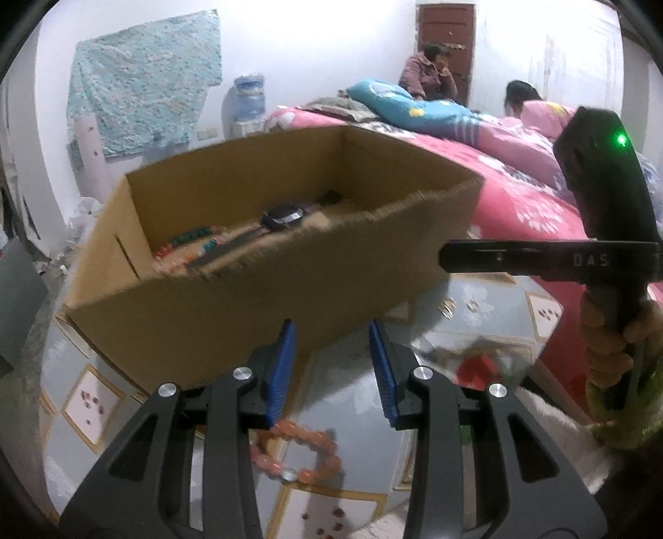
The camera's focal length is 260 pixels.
Which is farther out, pixel (531, 358) or pixel (210, 238)?
=> pixel (210, 238)
Which is farther out, pixel (264, 469) or pixel (246, 95)?
=> pixel (246, 95)
Which is farther out, pixel (226, 350) or pixel (332, 390)?
=> pixel (332, 390)
camera to pixel (167, 188) distance pls
Answer in mm. Leave out the unit.
=> 240
distance pixel (332, 390) and pixel (167, 188)
Answer in mm. Leave out the unit.
=> 271
Kindly provide the distance between pixel (210, 238) and pixel (264, 469). Answer in mm. Leave out the unit.
=> 257
Find the real distance, not the image one, between pixel (226, 350) and pixel (246, 95). Answer in mm. Leave out the unit.
=> 2090
